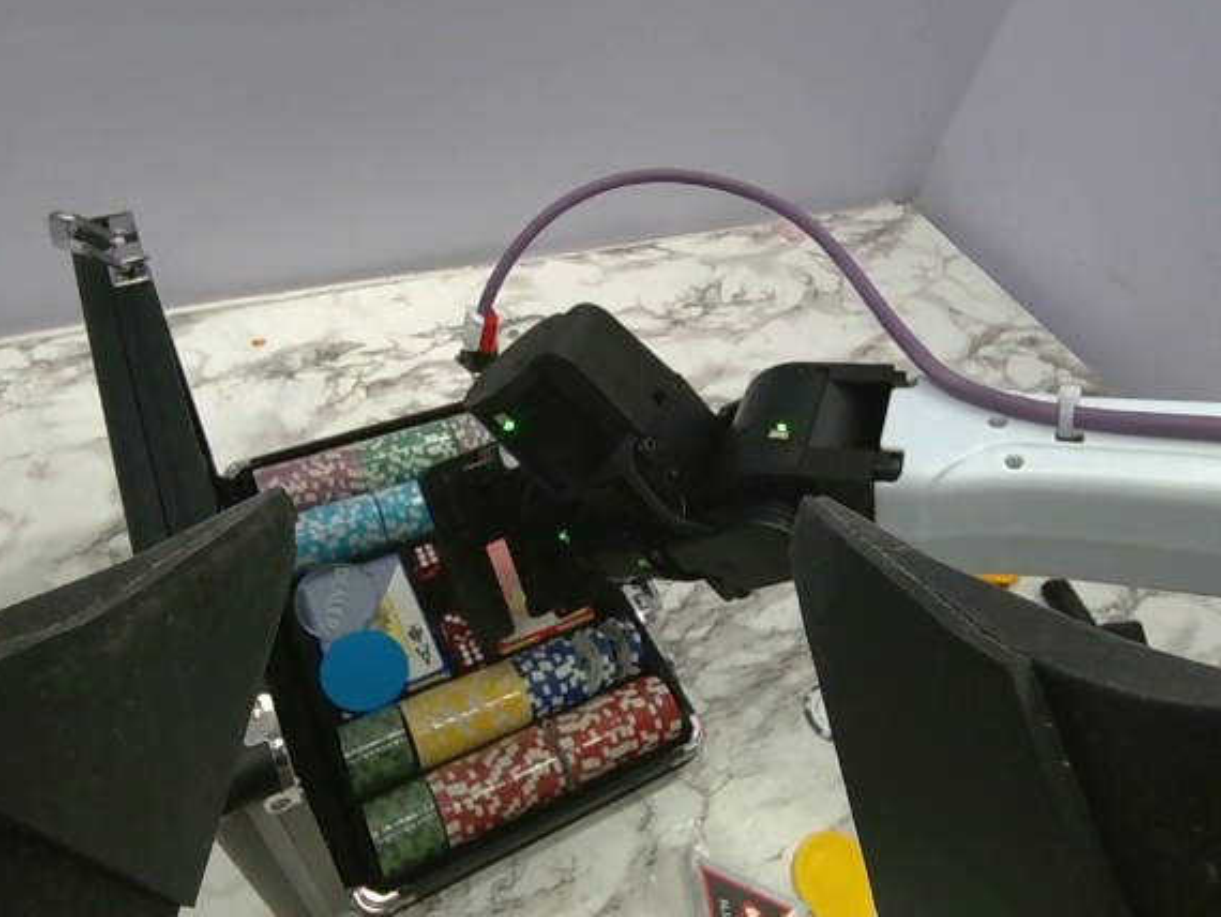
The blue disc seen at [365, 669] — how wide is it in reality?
0.047 metres
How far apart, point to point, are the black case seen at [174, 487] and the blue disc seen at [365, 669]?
0.215 metres
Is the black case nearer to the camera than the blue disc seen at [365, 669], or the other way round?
The black case
